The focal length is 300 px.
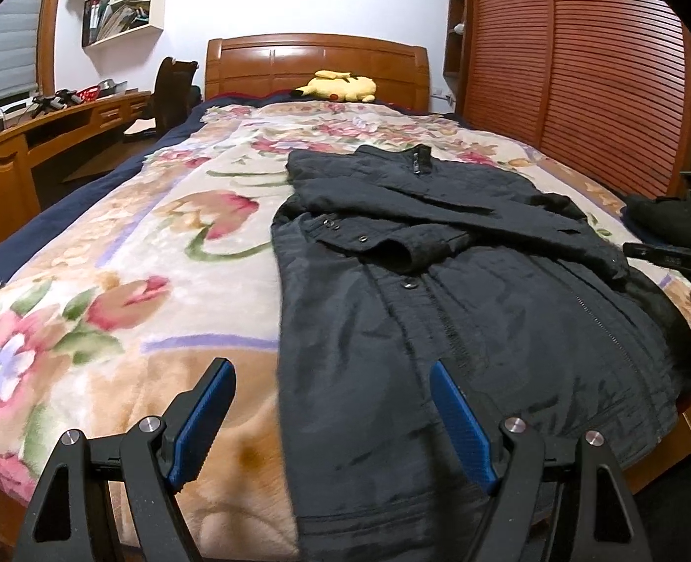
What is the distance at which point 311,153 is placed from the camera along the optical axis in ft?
1.657

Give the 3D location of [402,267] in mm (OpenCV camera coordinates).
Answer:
(48, -11, 253)

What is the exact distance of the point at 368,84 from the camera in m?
1.490

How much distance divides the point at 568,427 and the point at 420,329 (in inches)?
4.48

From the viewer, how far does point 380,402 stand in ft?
0.454

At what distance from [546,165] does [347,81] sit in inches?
48.50

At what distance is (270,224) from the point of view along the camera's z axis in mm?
341

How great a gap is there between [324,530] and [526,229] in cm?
32.8

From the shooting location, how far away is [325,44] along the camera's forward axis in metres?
1.478

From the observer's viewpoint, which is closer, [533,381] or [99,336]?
[533,381]

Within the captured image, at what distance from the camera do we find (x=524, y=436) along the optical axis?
0.213 feet

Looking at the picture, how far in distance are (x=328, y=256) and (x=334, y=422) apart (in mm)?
174

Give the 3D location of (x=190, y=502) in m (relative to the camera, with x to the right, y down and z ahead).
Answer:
(-0.071, 0.103, 0.101)

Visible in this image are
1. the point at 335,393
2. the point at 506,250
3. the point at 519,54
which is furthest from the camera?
the point at 519,54

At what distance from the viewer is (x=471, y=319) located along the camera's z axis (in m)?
0.195

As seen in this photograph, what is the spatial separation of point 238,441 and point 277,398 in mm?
30

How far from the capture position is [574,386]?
141 millimetres

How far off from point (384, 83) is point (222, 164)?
1586 mm

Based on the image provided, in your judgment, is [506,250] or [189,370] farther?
[506,250]

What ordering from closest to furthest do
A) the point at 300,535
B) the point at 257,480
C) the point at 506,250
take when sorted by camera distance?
1. the point at 300,535
2. the point at 257,480
3. the point at 506,250

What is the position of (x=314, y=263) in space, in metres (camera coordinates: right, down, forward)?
(-0.025, -0.014, 0.246)

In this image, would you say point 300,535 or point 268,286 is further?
point 268,286

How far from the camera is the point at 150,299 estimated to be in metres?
0.213
